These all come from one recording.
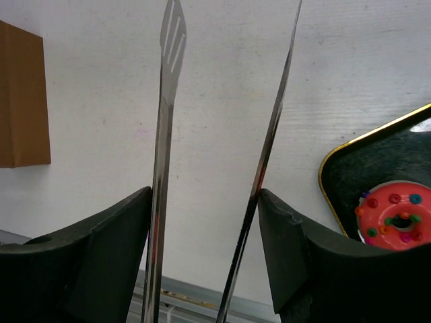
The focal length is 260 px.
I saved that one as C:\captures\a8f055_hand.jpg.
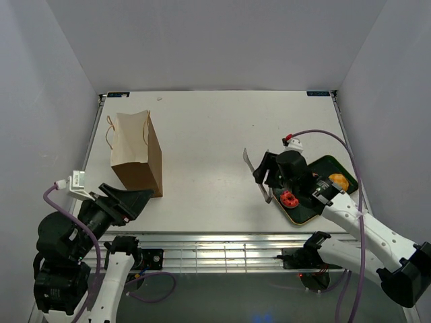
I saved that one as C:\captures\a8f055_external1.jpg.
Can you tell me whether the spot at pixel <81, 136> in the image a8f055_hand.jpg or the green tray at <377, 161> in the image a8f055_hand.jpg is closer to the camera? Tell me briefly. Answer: The green tray at <377, 161> in the image a8f055_hand.jpg, it seems.
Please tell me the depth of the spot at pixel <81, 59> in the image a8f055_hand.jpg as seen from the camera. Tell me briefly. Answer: It's roughly 39.5 cm from the lens.
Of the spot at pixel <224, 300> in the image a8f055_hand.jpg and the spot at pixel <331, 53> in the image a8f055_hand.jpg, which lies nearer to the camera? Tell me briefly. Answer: I'd say the spot at pixel <331, 53> in the image a8f055_hand.jpg.
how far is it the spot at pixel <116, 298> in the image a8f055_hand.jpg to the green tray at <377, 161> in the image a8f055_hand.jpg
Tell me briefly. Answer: Roughly 24.3 cm.
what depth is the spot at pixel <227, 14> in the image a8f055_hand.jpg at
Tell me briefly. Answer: The camera is 30.0 cm from the spot at pixel <227, 14> in the image a8f055_hand.jpg.
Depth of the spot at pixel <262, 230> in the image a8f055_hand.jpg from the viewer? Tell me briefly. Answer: 13.9 cm or so.
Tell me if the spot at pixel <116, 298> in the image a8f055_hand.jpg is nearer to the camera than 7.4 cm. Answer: no
